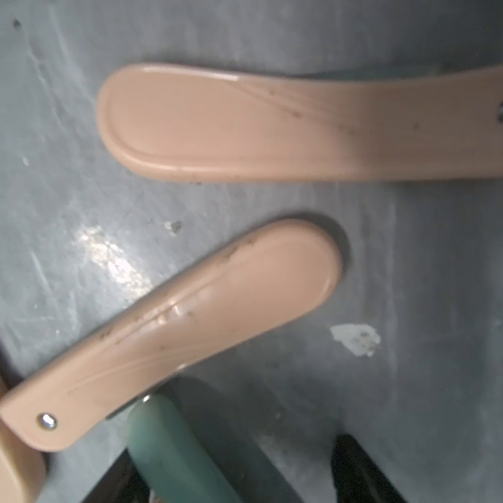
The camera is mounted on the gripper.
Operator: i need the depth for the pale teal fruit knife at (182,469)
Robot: About 8 centimetres.
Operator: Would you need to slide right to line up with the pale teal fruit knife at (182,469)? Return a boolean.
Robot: False
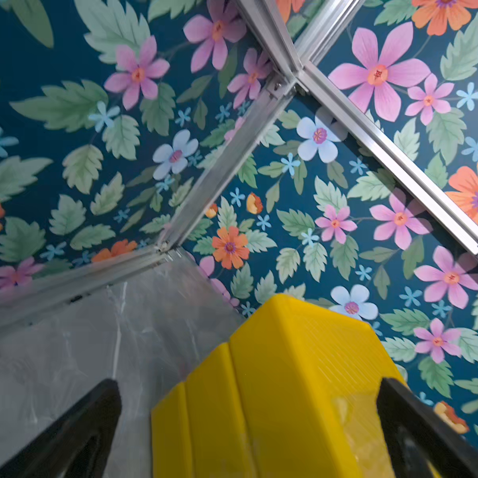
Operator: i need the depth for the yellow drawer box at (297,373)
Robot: About 21 centimetres.
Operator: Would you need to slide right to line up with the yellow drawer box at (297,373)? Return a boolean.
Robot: True
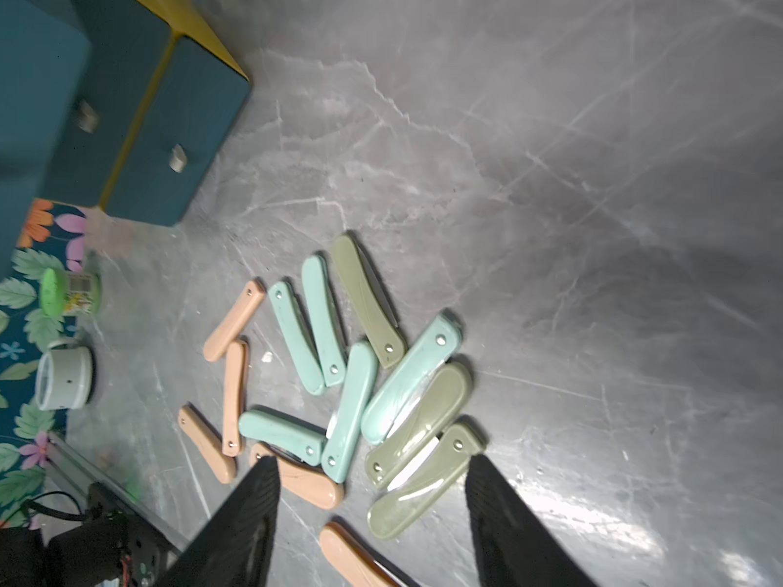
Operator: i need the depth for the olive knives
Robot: About 21 centimetres.
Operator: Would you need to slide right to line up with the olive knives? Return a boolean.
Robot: True
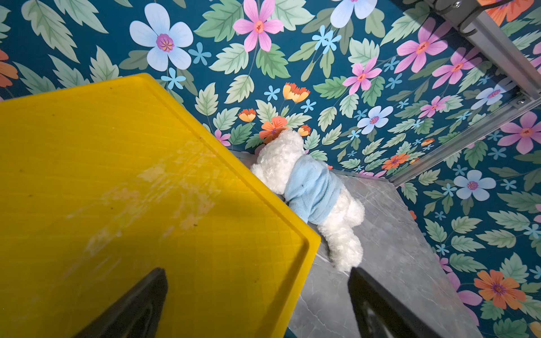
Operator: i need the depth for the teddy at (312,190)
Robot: About 38 centimetres.
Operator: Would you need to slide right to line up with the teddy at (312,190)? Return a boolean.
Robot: True
